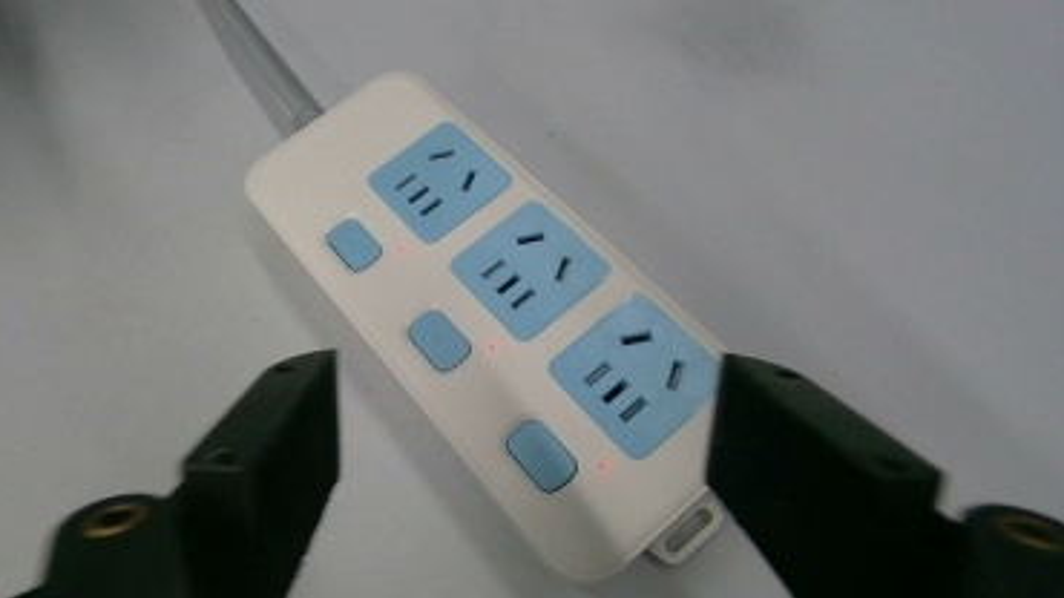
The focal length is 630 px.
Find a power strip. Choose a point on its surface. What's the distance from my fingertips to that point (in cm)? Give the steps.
Where the fingertips would meet: pixel (511, 381), depth ≈ 11.2 cm
Power strip: pixel (553, 363), depth ≈ 16.5 cm
Forward = object depth - fingertip depth = 16.5 - 11.2 = 5.3 cm
Right of the fingertips ≈ 1.5 cm
Down from the fingertips ≈ -0.1 cm
Distance = sqrt(forward^2 + right^2 + down^2) = sqrt(5.3^2 + 1.5^2 + (-0.1)^2) = 5.5 cm
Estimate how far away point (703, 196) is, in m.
0.212
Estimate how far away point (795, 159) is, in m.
0.213
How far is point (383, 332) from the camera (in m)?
0.176
